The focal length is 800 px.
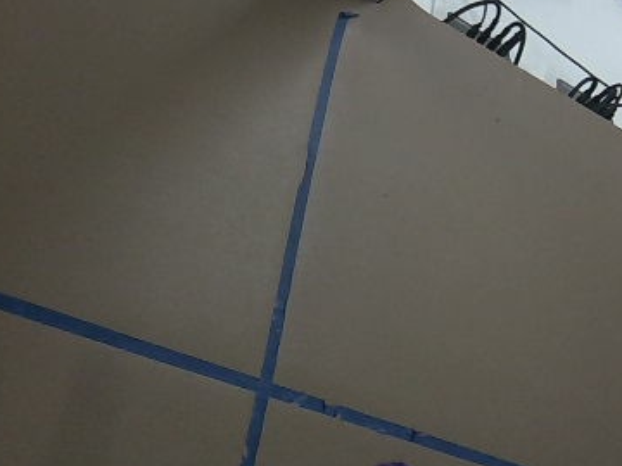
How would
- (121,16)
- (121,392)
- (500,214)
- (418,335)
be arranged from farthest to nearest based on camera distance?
(500,214), (418,335), (121,16), (121,392)

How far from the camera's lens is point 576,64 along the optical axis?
1.034 m

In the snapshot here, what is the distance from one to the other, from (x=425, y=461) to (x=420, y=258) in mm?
163

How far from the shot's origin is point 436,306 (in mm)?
665

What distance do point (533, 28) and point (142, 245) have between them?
65.7 cm

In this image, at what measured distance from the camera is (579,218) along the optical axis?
0.792m

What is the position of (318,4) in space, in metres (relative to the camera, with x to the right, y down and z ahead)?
(0.007, -0.202, 0.702)

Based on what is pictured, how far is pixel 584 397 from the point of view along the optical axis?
0.720 metres

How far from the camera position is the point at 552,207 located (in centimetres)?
77.7

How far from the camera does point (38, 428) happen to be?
488 millimetres

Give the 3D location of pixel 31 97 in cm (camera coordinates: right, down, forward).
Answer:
(-18.6, -9.1, 54.6)

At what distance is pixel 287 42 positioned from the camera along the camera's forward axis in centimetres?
67.1

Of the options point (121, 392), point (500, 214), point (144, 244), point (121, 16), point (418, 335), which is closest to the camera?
point (121, 392)

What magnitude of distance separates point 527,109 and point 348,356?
35.1 centimetres

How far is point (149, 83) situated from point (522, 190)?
37.0 cm

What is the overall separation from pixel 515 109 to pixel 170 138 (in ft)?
1.229

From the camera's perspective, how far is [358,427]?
594 mm

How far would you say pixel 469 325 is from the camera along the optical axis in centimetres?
67.7

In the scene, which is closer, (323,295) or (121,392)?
(121,392)

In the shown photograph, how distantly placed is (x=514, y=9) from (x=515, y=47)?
0.272 feet

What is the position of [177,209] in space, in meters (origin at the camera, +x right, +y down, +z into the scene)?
(-0.094, -0.017, 0.574)

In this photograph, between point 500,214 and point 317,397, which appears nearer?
point 317,397

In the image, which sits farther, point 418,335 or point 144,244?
point 418,335
